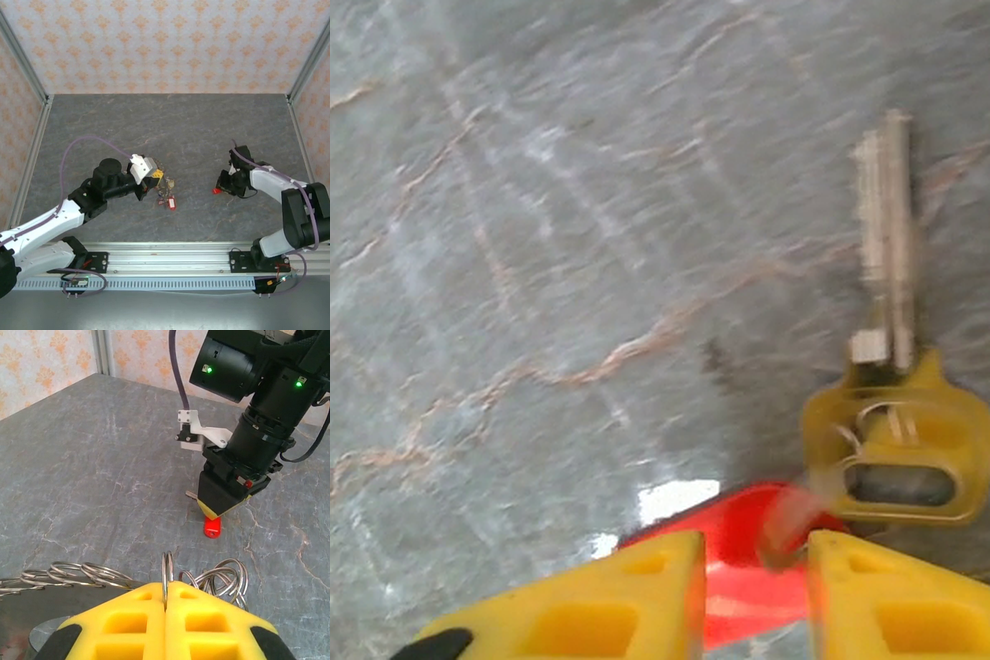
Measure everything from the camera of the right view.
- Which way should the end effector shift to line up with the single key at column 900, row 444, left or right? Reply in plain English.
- To reach the single key at column 900, row 444, the hand has to go right.
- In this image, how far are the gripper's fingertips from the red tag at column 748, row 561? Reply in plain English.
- The red tag at column 748, row 561 sits 4 millimetres from the gripper's fingertips.
